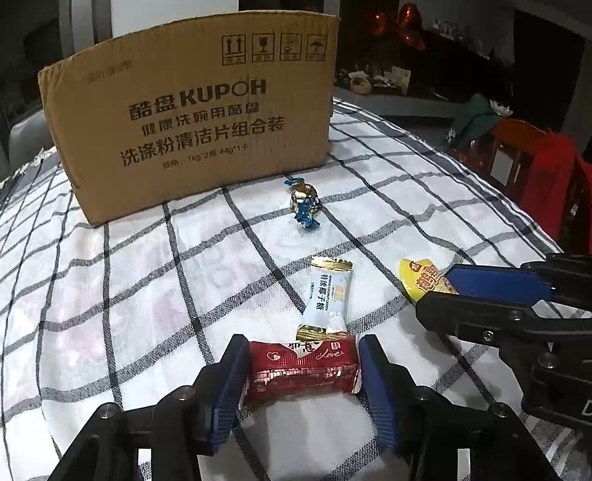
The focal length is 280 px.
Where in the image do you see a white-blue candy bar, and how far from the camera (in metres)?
[327,299], 0.142 metres

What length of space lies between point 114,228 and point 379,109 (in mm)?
2408

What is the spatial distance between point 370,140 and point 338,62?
2297mm

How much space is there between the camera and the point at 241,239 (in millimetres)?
188

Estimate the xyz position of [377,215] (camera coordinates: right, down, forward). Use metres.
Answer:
(0.065, -0.021, 0.212)

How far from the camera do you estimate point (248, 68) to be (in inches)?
6.76

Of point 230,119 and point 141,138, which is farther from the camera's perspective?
point 230,119

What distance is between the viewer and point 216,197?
0.23 metres

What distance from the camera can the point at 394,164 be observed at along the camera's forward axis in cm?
28.2

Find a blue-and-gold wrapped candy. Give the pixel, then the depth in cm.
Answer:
(305, 202), 19.3 cm

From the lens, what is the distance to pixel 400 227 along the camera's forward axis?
7.97 inches

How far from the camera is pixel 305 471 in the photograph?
0.09 meters

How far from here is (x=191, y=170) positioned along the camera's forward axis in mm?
211

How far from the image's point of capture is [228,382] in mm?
81

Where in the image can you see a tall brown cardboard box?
(190,115)

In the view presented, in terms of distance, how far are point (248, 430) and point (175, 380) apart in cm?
4.4

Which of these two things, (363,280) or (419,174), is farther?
(419,174)

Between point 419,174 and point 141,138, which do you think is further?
point 419,174

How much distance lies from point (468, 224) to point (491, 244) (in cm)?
2.8

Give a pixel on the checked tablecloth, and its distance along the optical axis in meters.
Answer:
[128,303], 0.146 meters

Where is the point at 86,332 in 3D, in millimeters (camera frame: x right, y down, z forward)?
(-132, 53, 128)

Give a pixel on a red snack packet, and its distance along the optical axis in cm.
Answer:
(302, 373), 10.4 cm
